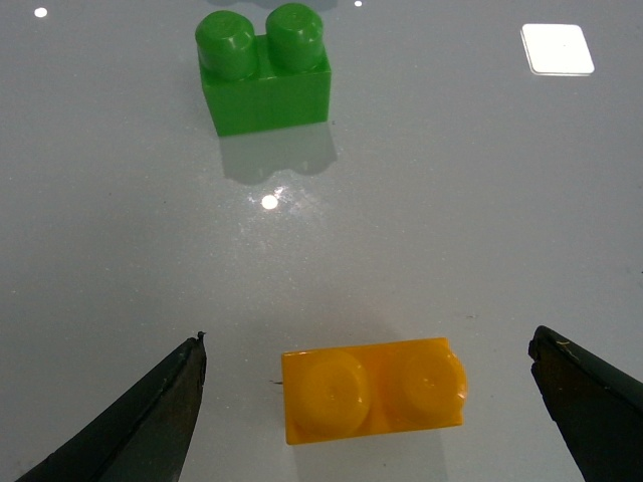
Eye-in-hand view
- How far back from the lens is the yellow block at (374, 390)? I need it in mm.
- Approximately 134 mm.
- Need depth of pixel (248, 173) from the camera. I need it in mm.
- Approximately 219 mm.
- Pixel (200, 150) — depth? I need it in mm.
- Approximately 223 mm.
